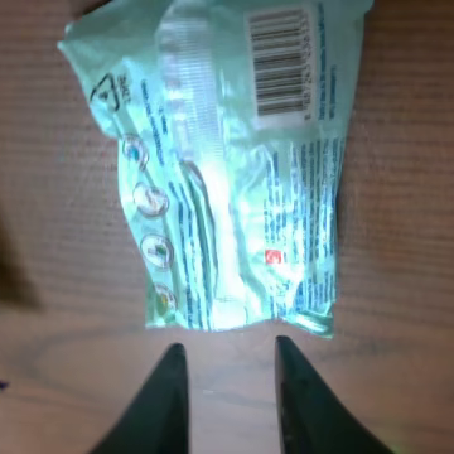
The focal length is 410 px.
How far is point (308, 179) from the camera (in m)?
0.11
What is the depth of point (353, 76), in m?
0.11
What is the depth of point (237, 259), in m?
0.12
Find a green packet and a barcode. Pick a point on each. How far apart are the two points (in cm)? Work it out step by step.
Green packet: at (218, 77), depth ~ 10.1 cm
Barcode: at (280, 35), depth ~ 9.6 cm
Difference across the image ~ 1.7 cm
Depth difference = 10.1 - 9.6 = 0.5 cm
Straight-line distance = sqrt(difference across the image**2 + depth difference**2) = sqrt(1.7**2 + 0.5**2) = 1.8 cm
